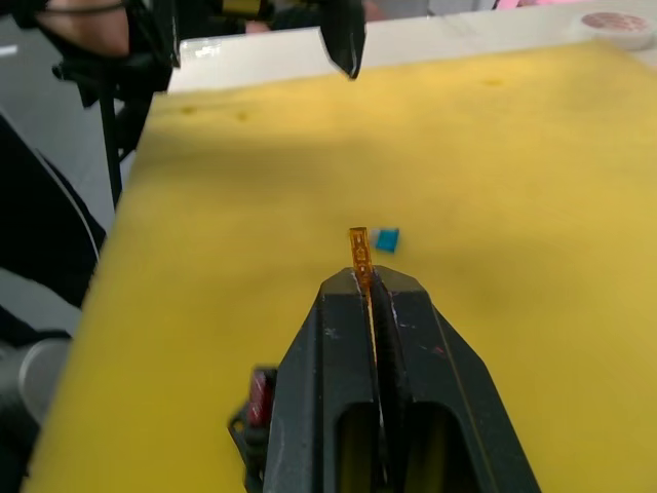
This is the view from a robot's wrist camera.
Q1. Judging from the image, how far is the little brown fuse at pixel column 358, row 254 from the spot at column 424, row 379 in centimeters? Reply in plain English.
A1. As the crow flies, the little brown fuse at pixel column 358, row 254 to the spot at column 424, row 379 is 5.0cm.

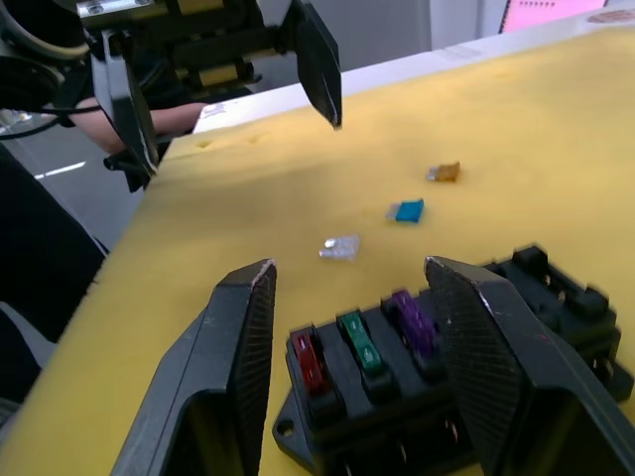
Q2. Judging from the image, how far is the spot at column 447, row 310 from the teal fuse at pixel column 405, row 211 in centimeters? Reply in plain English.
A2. As the crow flies, the spot at column 447, row 310 to the teal fuse at pixel column 405, row 211 is 12.4cm.

